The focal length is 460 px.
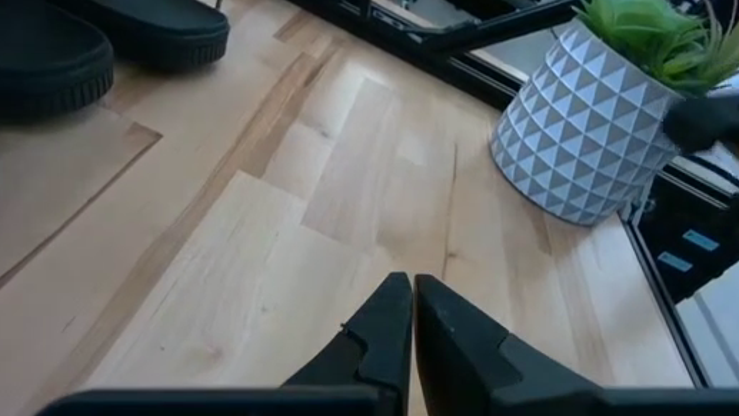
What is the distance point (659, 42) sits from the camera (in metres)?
0.314

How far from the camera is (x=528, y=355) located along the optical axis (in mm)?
66

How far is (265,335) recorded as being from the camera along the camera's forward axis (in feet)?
0.539

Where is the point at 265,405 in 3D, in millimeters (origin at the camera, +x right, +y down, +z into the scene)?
(-8, 15, 34)

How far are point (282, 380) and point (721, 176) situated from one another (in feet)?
2.027

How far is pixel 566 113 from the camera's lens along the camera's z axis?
12.30 inches

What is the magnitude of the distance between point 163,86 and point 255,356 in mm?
161

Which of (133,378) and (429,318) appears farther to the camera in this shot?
(133,378)

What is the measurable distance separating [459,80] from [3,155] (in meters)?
0.363

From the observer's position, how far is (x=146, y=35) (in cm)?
24.9

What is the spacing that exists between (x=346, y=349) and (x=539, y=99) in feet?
0.997

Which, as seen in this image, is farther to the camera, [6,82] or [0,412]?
[6,82]

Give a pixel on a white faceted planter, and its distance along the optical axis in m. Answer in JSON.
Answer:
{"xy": [578, 136], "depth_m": 0.313}

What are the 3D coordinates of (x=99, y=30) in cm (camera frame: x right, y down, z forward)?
(-13.6, -8.9, 23.2)

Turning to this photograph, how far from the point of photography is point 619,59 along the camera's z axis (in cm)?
28.7

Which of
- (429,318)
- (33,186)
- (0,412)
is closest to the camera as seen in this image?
(429,318)

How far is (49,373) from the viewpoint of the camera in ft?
0.418

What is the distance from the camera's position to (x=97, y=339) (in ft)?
0.457
